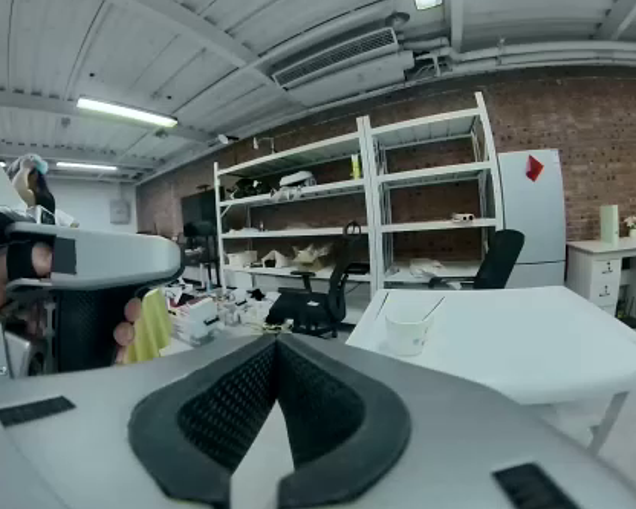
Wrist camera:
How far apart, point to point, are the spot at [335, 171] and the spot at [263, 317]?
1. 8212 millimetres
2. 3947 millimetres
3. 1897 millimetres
3
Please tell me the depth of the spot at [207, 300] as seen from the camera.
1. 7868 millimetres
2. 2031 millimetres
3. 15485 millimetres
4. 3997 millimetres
2
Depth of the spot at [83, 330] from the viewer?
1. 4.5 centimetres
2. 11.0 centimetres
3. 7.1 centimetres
2
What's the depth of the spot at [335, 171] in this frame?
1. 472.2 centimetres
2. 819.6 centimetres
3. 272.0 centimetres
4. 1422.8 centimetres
3
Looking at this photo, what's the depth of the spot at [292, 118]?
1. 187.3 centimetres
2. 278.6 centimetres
2
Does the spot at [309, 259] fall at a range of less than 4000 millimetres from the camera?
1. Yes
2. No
1
